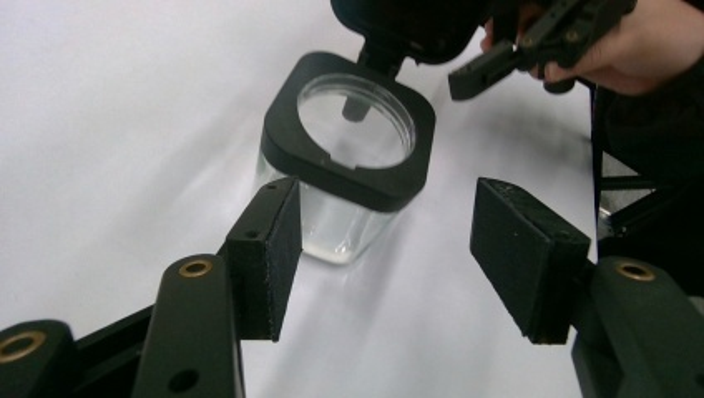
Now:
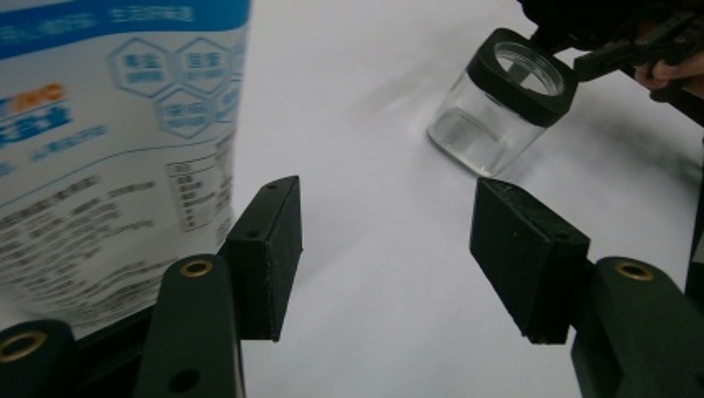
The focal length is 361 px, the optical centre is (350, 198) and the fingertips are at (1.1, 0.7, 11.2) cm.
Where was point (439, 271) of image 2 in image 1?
out of view
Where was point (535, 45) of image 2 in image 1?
[367, 68]
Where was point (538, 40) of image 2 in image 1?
[370, 58]
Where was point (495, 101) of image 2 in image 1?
[320, 189]
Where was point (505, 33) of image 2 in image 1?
[316, 64]
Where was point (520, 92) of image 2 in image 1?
[346, 178]
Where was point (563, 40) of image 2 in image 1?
[404, 53]
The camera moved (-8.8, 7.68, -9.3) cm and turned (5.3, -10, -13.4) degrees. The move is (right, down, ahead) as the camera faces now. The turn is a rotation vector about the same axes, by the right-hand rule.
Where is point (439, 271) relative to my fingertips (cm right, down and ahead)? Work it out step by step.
In image 1: out of view, so can't triangulate
Depth ≈ 23.5 cm
Right of the camera = (x − centre x) × depth ÷ focal length = (439 − 350) × 23.5 ÷ 361 = 5.8 cm
Down from the camera = (y − centre y) × depth ÷ focal length = (271 − 198) × 23.5 ÷ 361 = 4.8 cm
Offset = (right, down, depth) − fingertips = (5.8, 4.8, 23.5) − (1.1, 0.7, 11.2) = (4.7, 4.1, 12.3) cm
Between the fingers? no
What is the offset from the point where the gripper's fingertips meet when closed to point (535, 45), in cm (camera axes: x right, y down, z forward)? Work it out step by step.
In image 1: (367, 68)
Lens distortion: small
Without the rotation = (367, 68) rotated by (-5.3, 10, 13.4) degrees = (456, 116)
Shift in x = 456 − 535 = -79 px
Pixels from centre = 456 − 350 = 106 px
Depth = (focal length × move right − pixels from centre × move ahead) ÷ shift = (361 × (-8.8) − 106 × (-9.3)) ÷ (-79) = (-3176.8 − (-985.8)) ÷ (-79) = -2191 ÷ (-79) = 27.7 cm
Right of the camera ≈ 14.4 cm
Down from the camera ≈ -11.9 cm
Offset = (right, down, depth) − fingertips = (14.4, -11.9, 27.7) − (1.1, 0.7, 11.2) = (13.3, -12.6, 16.5) cm
Between the fingers? no
